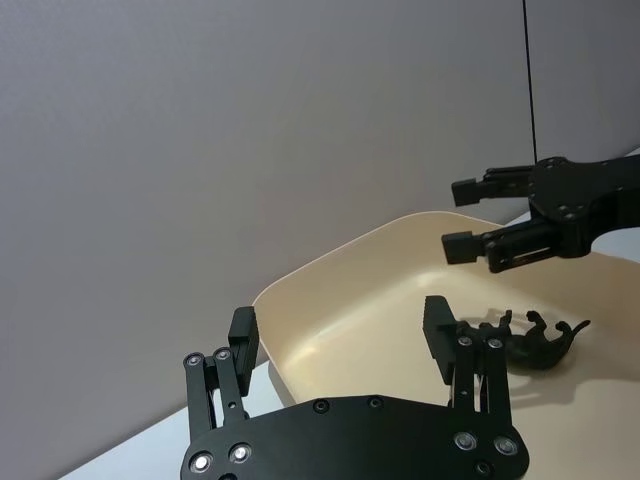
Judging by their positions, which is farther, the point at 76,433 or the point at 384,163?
the point at 384,163

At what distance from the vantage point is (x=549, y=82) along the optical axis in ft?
1.659

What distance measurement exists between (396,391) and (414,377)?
2.1cm

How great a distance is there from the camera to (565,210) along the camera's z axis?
7.97 inches

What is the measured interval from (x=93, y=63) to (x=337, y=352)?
32.3cm

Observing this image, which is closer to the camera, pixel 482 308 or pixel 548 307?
pixel 548 307

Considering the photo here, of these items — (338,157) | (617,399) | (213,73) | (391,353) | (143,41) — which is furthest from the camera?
(338,157)

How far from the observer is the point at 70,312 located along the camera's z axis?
0.316 m

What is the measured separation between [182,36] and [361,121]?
0.182 meters

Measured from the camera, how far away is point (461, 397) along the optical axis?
5.36 inches

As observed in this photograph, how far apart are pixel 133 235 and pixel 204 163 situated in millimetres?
84

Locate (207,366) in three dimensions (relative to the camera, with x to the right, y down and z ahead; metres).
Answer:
(-0.045, 0.052, 0.154)

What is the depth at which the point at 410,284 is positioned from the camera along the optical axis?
1.490 ft

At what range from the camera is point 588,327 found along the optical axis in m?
0.317

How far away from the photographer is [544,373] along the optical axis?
304mm

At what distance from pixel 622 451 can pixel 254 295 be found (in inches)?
11.95

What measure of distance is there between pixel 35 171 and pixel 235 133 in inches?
6.02

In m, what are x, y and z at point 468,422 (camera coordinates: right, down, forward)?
(0.043, 0.055, 0.114)

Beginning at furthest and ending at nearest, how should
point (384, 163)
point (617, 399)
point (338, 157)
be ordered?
point (384, 163), point (338, 157), point (617, 399)

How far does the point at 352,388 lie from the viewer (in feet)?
1.142

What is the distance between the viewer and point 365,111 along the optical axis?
402mm

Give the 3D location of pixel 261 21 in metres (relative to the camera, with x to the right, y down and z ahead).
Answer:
(-0.051, -0.181, 0.334)
